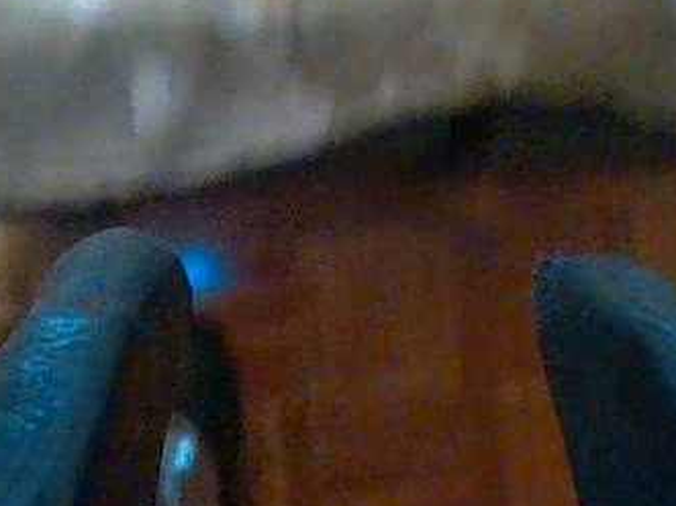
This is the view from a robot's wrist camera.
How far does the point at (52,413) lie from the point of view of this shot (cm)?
About 6.2 cm.
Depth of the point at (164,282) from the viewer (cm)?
About 8.9 cm.
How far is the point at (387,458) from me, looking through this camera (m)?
About 0.670 m.
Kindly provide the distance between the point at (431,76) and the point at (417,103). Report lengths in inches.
About 1.0 in.
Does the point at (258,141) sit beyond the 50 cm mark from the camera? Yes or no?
No.
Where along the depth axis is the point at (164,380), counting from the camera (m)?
About 0.088 m.
